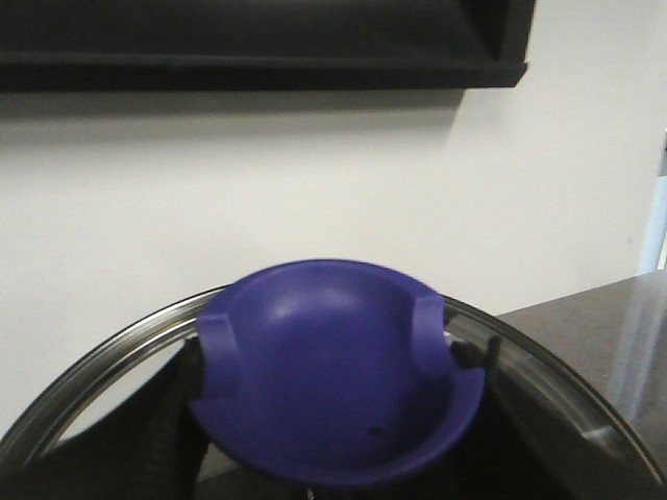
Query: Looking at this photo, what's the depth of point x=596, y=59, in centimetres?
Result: 59.6
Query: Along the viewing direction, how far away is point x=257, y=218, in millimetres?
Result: 466
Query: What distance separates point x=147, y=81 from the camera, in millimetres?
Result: 328
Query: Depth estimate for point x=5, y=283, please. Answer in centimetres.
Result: 39.0
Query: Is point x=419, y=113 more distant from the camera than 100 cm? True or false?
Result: false
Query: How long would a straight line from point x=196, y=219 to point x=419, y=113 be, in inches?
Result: 9.4
